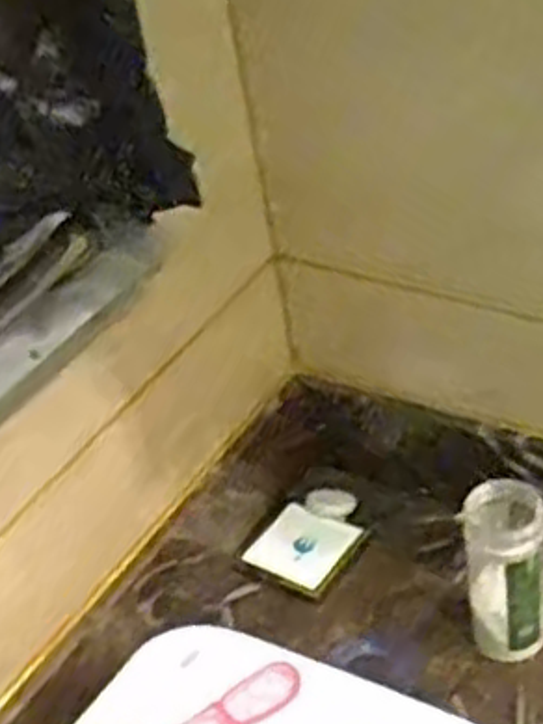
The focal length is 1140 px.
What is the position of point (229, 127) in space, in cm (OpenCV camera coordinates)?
(-3.0, -17.9, 91.2)

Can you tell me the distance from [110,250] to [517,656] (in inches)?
17.10

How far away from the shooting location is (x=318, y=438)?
40.48 inches

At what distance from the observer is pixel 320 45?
2.750 feet

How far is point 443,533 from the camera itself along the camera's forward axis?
38.60 inches

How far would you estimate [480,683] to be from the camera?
86.9 cm

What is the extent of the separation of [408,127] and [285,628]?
0.407m

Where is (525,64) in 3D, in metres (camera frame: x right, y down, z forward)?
(0.171, -0.199, 0.779)

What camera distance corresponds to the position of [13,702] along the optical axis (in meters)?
0.824

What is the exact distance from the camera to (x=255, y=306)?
0.976 metres

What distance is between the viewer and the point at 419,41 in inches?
31.56

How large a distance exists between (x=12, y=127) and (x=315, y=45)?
28.7 cm

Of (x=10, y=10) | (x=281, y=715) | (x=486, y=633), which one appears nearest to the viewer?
(x=10, y=10)

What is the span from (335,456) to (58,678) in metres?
0.322

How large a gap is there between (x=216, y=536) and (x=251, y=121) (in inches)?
13.51

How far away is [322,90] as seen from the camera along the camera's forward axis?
2.832 ft

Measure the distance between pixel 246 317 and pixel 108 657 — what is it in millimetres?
301

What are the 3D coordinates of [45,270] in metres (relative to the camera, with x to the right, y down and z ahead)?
(-0.132, -0.052, 0.703)

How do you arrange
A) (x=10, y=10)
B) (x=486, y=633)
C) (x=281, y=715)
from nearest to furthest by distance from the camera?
(x=10, y=10) < (x=281, y=715) < (x=486, y=633)

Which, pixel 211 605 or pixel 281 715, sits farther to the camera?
pixel 211 605

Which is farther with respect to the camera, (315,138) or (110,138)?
(315,138)

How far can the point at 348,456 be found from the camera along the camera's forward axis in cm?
103.2

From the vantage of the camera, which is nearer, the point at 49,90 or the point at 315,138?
the point at 49,90
